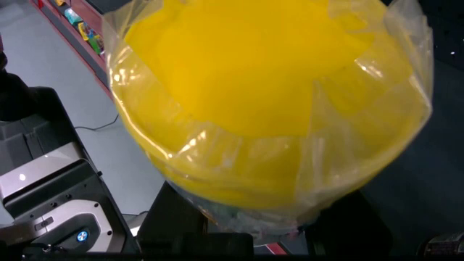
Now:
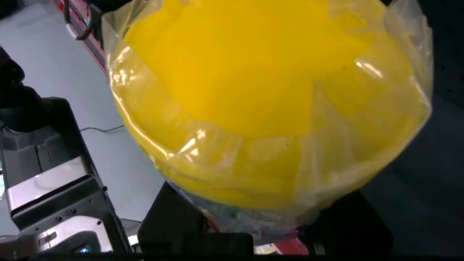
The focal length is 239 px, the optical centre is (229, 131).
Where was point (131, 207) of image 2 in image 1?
[127, 204]
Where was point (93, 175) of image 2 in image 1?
[87, 159]
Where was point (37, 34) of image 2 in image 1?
[15, 35]
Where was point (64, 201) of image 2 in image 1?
[58, 187]
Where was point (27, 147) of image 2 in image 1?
[15, 136]
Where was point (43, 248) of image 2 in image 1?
[39, 233]
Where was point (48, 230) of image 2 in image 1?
[43, 216]
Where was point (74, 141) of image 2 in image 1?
[64, 129]
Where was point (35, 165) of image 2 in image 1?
[26, 154]
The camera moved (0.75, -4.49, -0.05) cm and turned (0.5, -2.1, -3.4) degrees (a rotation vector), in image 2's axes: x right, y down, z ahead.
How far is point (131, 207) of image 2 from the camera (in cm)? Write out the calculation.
Match in image 1: (127, 204)
Lens distortion: small
Corrected for the turn = (127, 204) rotated by (-0.5, 2.1, 3.4) degrees = (133, 199)
Disparity in y = 199 − 207 = -8 px, too small to triangulate
Depth ≈ 127.8 cm
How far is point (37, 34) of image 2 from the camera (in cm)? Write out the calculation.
Match in image 1: (15, 35)
Lens distortion: small
Corrected for the turn = (15, 35) rotated by (-0.5, 2.1, 3.4) degrees = (37, 28)
Disparity in y = 28 − 34 = -6 px, too small to triangulate
Depth ≈ 210.4 cm
